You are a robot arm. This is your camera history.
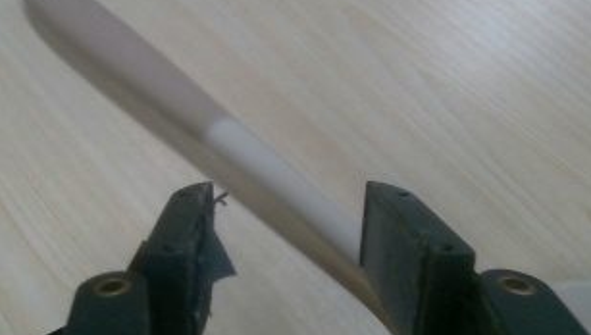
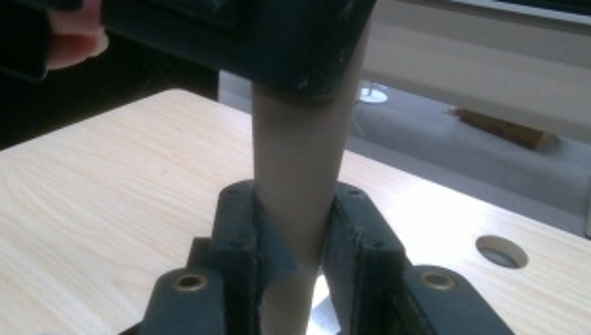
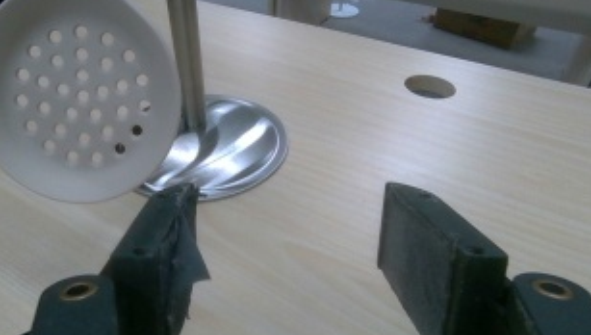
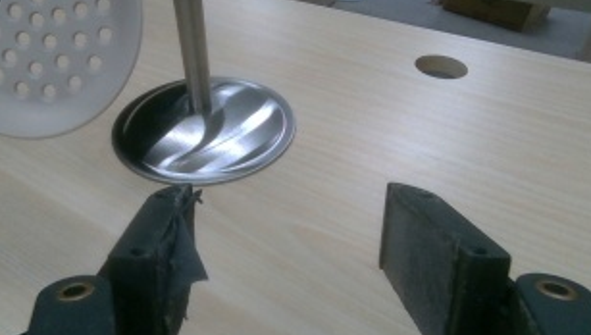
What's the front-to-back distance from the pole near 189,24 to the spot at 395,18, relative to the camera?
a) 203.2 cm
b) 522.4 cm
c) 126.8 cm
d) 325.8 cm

a

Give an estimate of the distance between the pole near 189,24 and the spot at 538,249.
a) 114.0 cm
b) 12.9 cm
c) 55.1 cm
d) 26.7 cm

d

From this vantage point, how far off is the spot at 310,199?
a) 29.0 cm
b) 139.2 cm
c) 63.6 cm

a

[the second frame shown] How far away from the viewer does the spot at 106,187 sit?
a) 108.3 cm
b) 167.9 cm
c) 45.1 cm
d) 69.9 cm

c

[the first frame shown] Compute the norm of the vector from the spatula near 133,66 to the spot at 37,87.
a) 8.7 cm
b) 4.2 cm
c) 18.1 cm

b

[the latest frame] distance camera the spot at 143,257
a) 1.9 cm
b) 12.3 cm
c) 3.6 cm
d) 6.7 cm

d

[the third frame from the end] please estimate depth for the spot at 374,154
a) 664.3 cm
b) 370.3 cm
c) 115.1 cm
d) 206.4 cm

d

